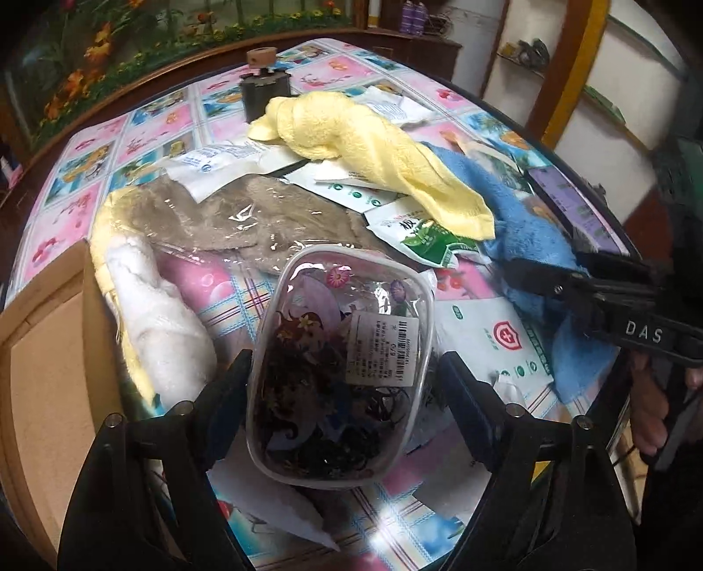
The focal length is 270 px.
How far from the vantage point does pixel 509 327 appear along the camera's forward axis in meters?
0.152

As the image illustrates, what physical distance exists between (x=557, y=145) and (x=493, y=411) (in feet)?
4.635

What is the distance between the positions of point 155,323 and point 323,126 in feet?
0.512

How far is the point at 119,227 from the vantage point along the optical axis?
0.128m

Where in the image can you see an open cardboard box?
(48, 352)

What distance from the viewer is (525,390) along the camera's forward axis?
5.22 inches

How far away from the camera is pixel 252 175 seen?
180 mm

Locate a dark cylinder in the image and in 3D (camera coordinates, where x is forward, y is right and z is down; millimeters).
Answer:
(264, 95), at (229, -90, -206)

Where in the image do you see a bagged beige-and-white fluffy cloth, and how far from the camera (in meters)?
(246, 223), 0.153 meters

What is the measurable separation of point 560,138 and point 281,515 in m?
1.478

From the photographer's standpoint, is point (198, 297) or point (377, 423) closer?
point (377, 423)

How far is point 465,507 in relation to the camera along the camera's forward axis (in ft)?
0.325

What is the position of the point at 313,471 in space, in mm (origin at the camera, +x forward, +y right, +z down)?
(87, -14, 71)

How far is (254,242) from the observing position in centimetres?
14.8

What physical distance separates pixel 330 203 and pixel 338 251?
0.263 ft

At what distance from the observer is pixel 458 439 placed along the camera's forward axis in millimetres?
121

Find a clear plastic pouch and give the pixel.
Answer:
(339,365)

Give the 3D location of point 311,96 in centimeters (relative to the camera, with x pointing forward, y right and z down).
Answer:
(15.9, -2.6, -13.6)

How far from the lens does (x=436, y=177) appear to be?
0.159 meters

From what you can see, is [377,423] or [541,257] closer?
[377,423]

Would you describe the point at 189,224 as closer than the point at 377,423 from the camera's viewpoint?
No
